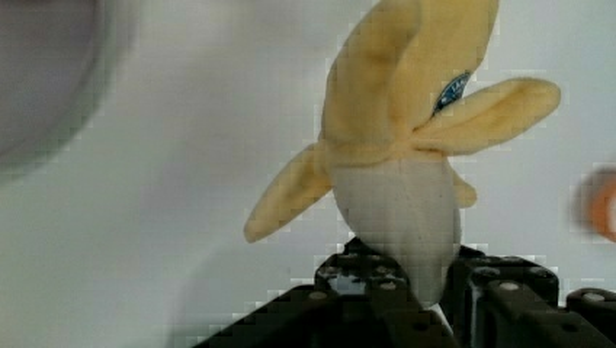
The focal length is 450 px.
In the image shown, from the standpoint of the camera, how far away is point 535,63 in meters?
0.31

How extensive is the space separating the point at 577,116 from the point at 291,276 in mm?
224

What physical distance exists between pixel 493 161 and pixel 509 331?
21.3 cm

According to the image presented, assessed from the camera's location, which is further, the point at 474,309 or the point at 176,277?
the point at 176,277

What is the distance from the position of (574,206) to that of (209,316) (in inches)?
10.22

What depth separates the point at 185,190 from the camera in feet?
1.06

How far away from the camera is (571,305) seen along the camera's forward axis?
10.6 centimetres

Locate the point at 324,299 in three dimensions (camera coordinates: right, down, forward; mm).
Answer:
(2, 32, 110)

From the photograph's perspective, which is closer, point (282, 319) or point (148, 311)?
point (282, 319)

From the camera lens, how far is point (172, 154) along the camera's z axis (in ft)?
1.07

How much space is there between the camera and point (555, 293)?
115 mm

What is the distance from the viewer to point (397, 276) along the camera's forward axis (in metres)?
0.12

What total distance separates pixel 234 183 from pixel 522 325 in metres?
0.24

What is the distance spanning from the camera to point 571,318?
9.2 centimetres

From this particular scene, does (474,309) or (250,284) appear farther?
(250,284)

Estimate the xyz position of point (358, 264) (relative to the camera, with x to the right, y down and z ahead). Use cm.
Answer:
(1.3, 2.8, 13.0)

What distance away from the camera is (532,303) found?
10.6cm

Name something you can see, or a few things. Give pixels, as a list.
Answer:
- banana [407,145]
